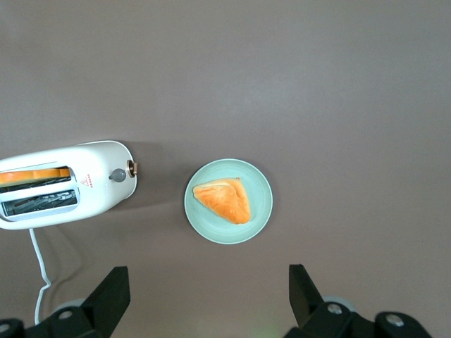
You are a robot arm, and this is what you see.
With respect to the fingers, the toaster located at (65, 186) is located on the left.
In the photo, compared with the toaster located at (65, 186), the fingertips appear lower.
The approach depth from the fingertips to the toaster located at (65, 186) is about 31.0 centimetres.
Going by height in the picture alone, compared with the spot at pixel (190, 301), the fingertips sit higher.
